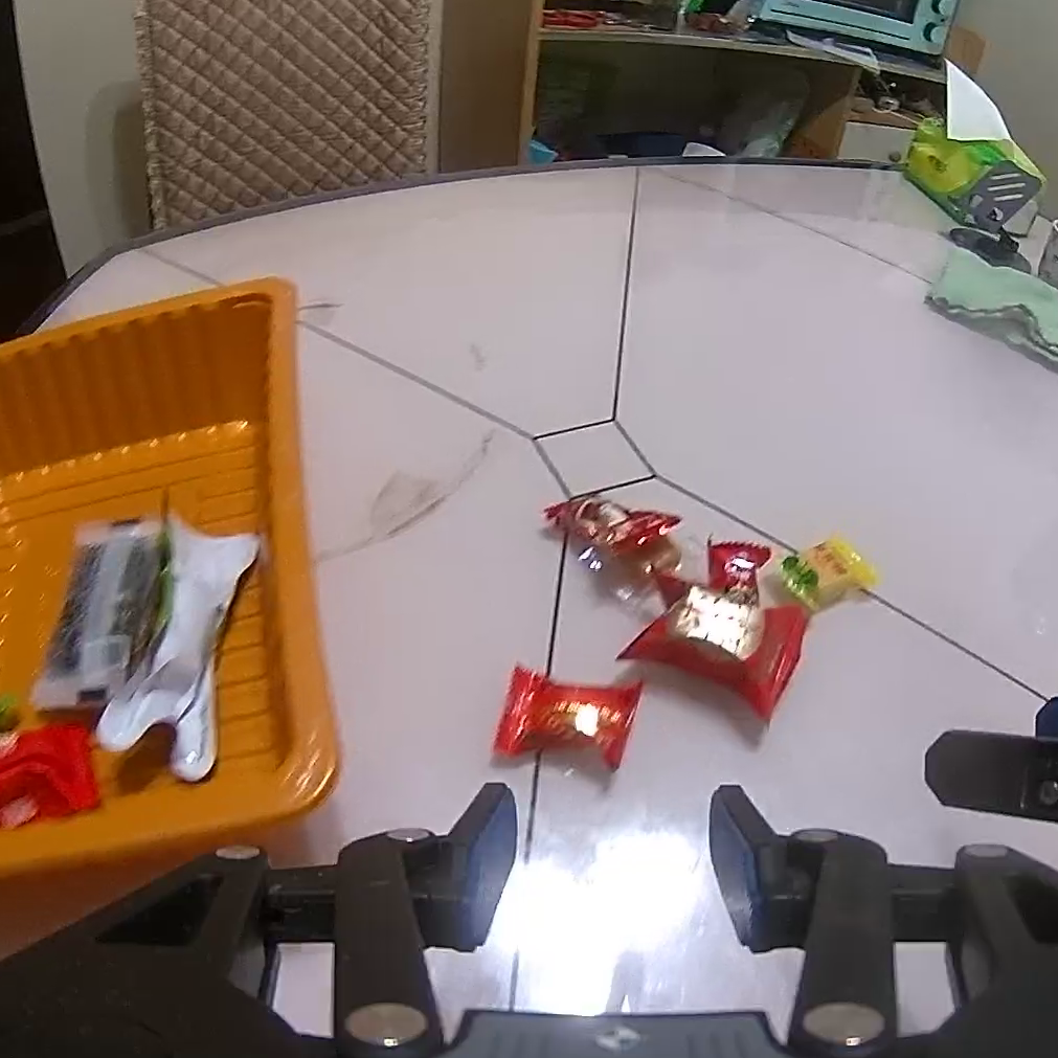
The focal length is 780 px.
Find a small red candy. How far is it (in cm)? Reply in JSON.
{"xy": [545, 711], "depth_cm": 26.6}
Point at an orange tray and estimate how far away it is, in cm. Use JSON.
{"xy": [127, 413], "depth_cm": 32.5}
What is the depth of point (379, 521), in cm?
32.9
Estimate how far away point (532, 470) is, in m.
0.359
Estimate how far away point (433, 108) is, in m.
1.181
